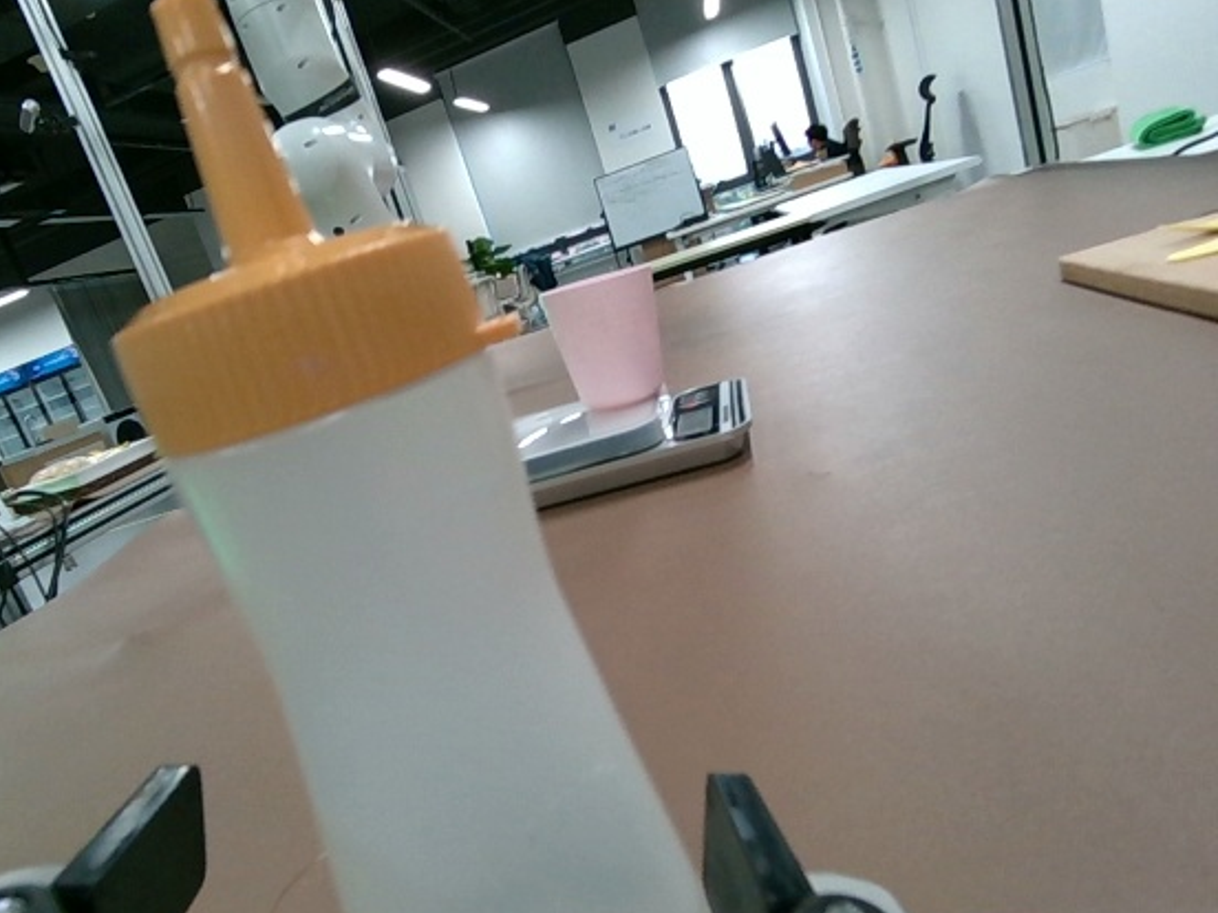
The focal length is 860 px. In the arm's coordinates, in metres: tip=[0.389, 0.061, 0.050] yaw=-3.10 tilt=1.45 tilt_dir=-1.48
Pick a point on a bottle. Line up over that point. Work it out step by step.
Bottle: pixel (318, 395)
Where the gripper would land: below the picture
Error right in the picture: about 0.015 m
Error up in the picture: about -0.040 m (measured in the arm's xy plane; from this camera angle, the point appears above the landing spot)
Picture right, in the arm's axes = (cos(yaw), sin(yaw)) = (cos(-3.10), sin(-3.10)) = (-0.999, -0.042)
Picture up, in the arm's axes = (-sin(yaw), cos(yaw)) = (0.042, -0.999)
Move = error right * picture right + error up * picture up = 0.015 * (-0.999, -0.042) + (-0.040) * (0.042, -0.999) = (-0.017, 0.039) m
Target = tip + move = (0.389, 0.061) + (-0.017, 0.039) = (0.372, 0.100) m
Length of the move = sqrt((-0.017)^2 + 0.039^2) = 0.043 m
Lined up before moving (within 0.02 m)? 0.043 >= 0.02, so no
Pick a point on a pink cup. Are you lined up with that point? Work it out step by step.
Pink cup: pixel (603, 318)
Where the gripper would land: below the picture
Error right in the picture: about 0.087 m
Error up in the picture: about 0.401 m
Picture right, in the arm's axes = (cos(yaw), sin(yaw)) = (cos(-3.10), sin(-3.10)) = (-0.999, -0.042)
Picture up, in the arm's axes = (-sin(yaw), cos(yaw)) = (0.042, -0.999)
Move = error right * picture right + error up * picture up = 0.087 * (-0.999, -0.042) + 0.401 * (0.042, -0.999) = (-0.070, -0.404) m
Target = tip + move = (0.389, 0.061) + (-0.070, -0.404) = (0.319, -0.343) m
Length of the move = sqrt((-0.070)^2 + (-0.404)^2) = 0.410 m
Lined up (within 0.02 m)? 0.410 >= 0.02, so no
